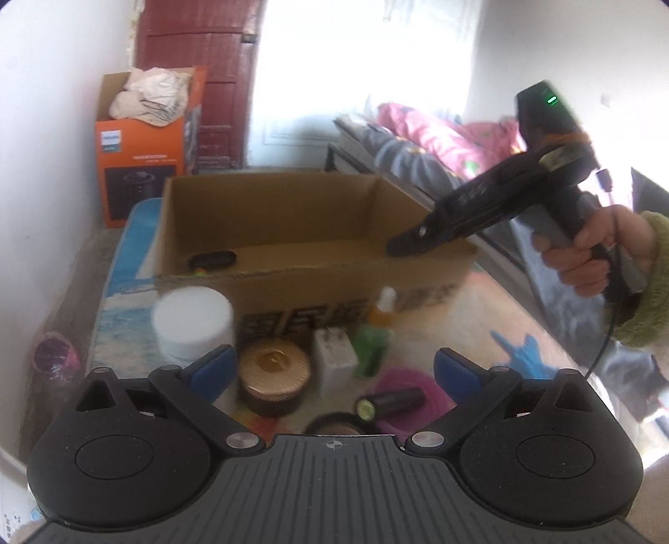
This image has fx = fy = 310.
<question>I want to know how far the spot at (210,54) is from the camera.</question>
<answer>143.7 cm.</answer>
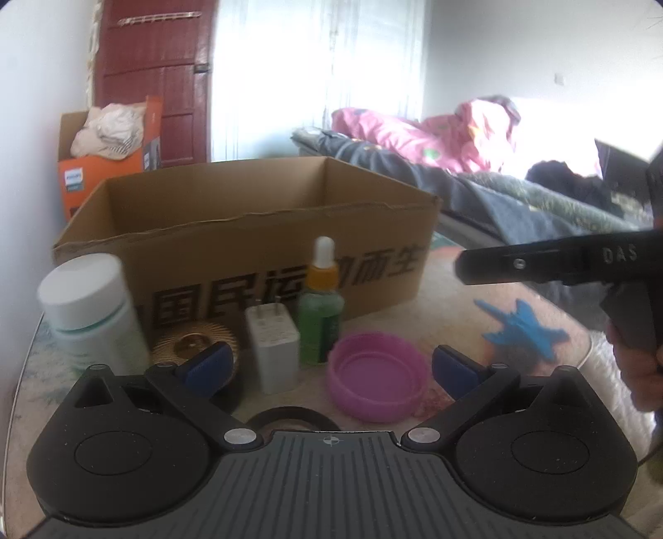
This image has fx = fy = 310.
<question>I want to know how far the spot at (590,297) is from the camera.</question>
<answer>31.7 cm.</answer>
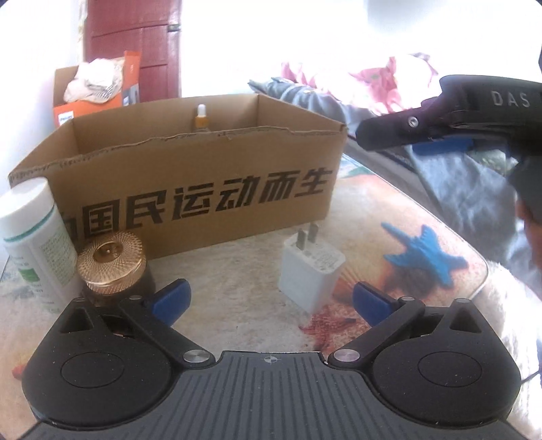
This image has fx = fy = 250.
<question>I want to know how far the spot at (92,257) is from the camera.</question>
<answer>14.8 cm.</answer>
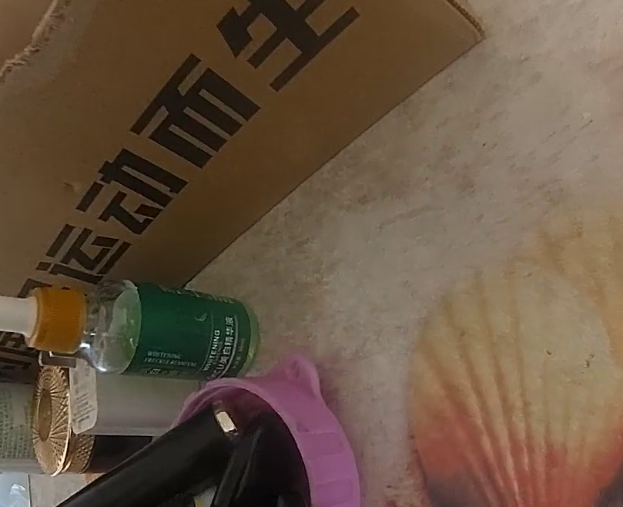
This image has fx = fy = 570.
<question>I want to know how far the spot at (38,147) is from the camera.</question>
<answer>13.7 cm.</answer>
